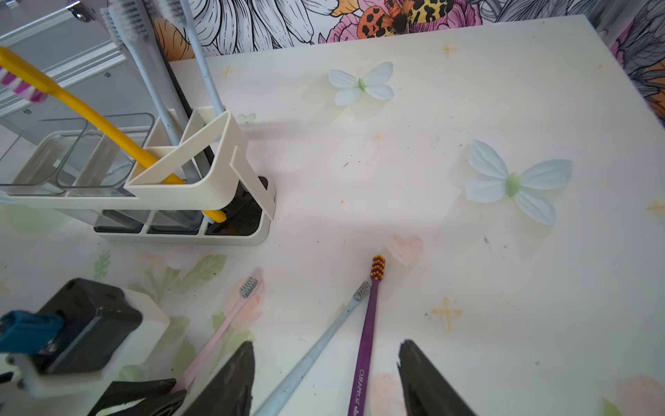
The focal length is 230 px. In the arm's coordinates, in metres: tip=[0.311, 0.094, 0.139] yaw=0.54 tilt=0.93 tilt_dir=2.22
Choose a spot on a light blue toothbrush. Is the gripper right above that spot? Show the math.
Light blue toothbrush: at (316, 346)
Spot straight below the gripper: (350, 345)
Gap right in the picture: about -0.032 m
Gap up in the picture: about -0.001 m
Picture right, in the arm's axes = (cos(yaw), sin(yaw)) = (cos(0.54), sin(0.54)) = (0.858, 0.514)
Picture up, in the arm's axes = (-sin(yaw), cos(yaw)) = (-0.514, 0.858)
Move = gap right * picture right + gap up * picture up = -0.032 * (0.858, 0.514) + (-0.001) * (-0.514, 0.858) = (-0.027, -0.017) m
New position = tip + move = (0.311, 0.094) + (-0.027, -0.017) = (0.284, 0.077) m
Length of the move = sqrt((-0.027)^2 + (-0.017)^2) = 0.032 m
Lined up (within 0.02 m)? 0.032 >= 0.02, so no
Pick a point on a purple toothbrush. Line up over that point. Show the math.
Purple toothbrush: at (367, 338)
Spot straight below the gripper: (350, 345)
Gap right in the picture: about 0.017 m
Gap up in the picture: about 0.006 m
Picture right, in the arm's axes = (cos(yaw), sin(yaw)) = (cos(0.54), sin(0.54)) = (0.858, 0.514)
Picture up, in the arm's axes = (-sin(yaw), cos(yaw)) = (-0.514, 0.858)
Move = gap right * picture right + gap up * picture up = 0.017 * (0.858, 0.514) + 0.006 * (-0.514, 0.858) = (0.012, 0.014) m
New position = tip + move = (0.311, 0.094) + (0.012, 0.014) = (0.323, 0.108) m
Length of the move = sqrt(0.012^2 + 0.014^2) = 0.018 m
Lined up already (within 0.02 m)? 0.018 < 0.02, so yes
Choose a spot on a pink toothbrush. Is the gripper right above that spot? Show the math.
Pink toothbrush: at (219, 331)
Spot straight below the gripper: (350, 345)
Gap right in the picture: about -0.133 m
Gap up in the picture: about 0.012 m
Picture right, in the arm's axes = (cos(yaw), sin(yaw)) = (cos(0.54), sin(0.54)) = (0.858, 0.514)
Picture up, in the arm's axes = (-sin(yaw), cos(yaw)) = (-0.514, 0.858)
Move = gap right * picture right + gap up * picture up = -0.133 * (0.858, 0.514) + 0.012 * (-0.514, 0.858) = (-0.120, -0.058) m
New position = tip + move = (0.311, 0.094) + (-0.120, -0.058) = (0.191, 0.036) m
Length of the move = sqrt((-0.120)^2 + (-0.058)^2) = 0.133 m
Lined up (within 0.02 m)? 0.133 >= 0.02, so no
